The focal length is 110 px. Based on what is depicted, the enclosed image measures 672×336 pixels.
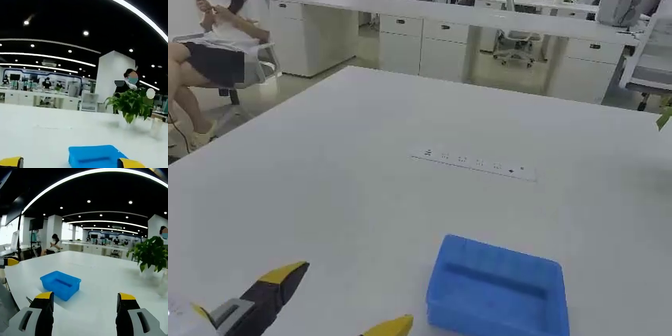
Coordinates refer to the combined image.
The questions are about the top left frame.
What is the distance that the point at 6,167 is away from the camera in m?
0.05

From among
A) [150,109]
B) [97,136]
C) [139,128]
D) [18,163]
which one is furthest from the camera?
[139,128]

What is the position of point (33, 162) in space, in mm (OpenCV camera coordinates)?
(-146, 224, 229)

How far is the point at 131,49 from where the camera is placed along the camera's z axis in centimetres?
326.4

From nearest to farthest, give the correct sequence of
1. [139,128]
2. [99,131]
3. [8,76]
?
[99,131] → [139,128] → [8,76]

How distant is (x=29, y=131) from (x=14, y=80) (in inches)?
210.61

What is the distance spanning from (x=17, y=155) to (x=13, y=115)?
1.577 feet

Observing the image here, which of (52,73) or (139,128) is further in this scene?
(52,73)

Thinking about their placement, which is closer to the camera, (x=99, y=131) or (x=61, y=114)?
(x=99, y=131)

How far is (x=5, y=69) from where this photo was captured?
480.8 cm

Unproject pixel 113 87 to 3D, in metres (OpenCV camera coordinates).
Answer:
(0.885, 0.079, 3.174)

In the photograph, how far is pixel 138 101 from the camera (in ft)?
2.29

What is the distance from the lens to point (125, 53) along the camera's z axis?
362.4cm

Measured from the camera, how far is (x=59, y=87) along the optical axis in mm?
5143

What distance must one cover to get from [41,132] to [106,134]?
0.38 metres

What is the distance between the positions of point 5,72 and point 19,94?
145.47 inches

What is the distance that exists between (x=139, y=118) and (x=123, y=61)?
244.1 centimetres

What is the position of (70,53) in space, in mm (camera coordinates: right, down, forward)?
(-565, -1394, 4829)

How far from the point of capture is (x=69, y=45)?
12.478 feet

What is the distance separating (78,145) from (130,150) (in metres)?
0.25

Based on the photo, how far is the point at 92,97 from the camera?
3083 mm

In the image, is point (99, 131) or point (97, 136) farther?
point (99, 131)

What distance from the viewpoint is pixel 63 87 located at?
5.23 m
